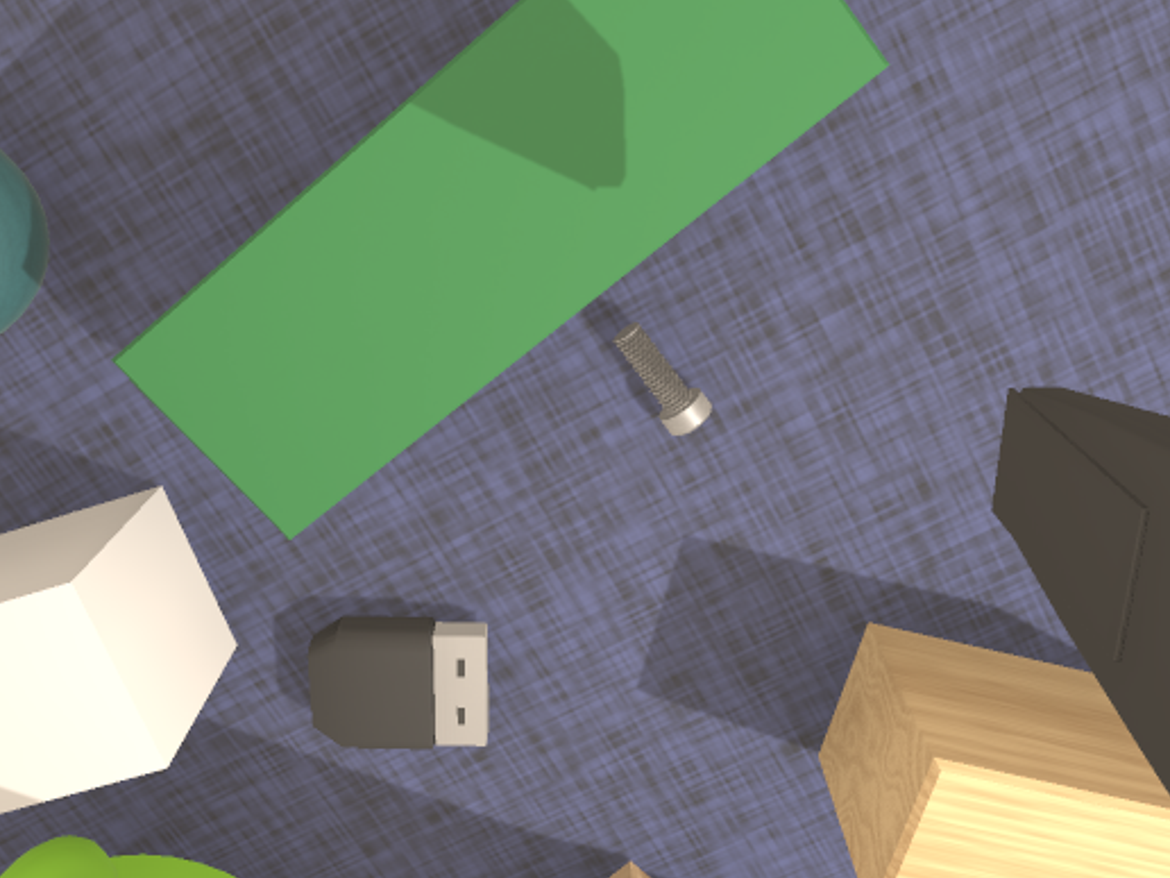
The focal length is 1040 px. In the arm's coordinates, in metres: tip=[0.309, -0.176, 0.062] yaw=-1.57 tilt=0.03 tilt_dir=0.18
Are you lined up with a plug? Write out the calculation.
Plug: at (400, 681)
Where the gripper would land: (513, 341)
Error right in the image ≈ -0.026 m
Error up in the image ≈ -0.080 m
Image right, in the arm's axes = (cos(yaw), sin(yaw)) = (cos(-1.57), sin(-1.57)) = (0.001, -1.000)
Image up, in the arm's axes = (-sin(yaw), cos(yaw)) = (1.000, 0.001)
Move = error right * image right + error up * image up = -0.026 * (0.001, -1.000) + (-0.080) * (1.000, 0.001) = (-0.080, 0.026) m
Goal = tip + move = (0.309, -0.176) + (-0.080, 0.026) = (0.229, -0.150) m
Distance to move = sqrt((-0.080)^2 + 0.026^2) = 0.084 m
Lined up (within 0.02 m)? 0.084 >= 0.02, so no
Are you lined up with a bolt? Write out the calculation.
Bolt: at (663, 382)
Where the gripper would land: (513, 341)
Error right in the image ≈ 0.025 m
Error up in the image ≈ -0.018 m
Image right, in the arm's axes = (cos(yaw), sin(yaw)) = (cos(-1.57), sin(-1.57)) = (0.001, -1.000)
Image up, in the arm's axes = (-sin(yaw), cos(yaw)) = (1.000, 0.001)
Move = error right * image right + error up * image up = 0.025 * (0.001, -1.000) + (-0.018) * (1.000, 0.001) = (-0.018, -0.025) m
Goal = tip + move = (0.309, -0.176) + (-0.018, -0.025) = (0.291, -0.201) m
Distance to move = sqrt((-0.018)^2 + (-0.025)^2) = 0.031 m
Lined up (within 0.02 m)? 0.031 >= 0.02, so no
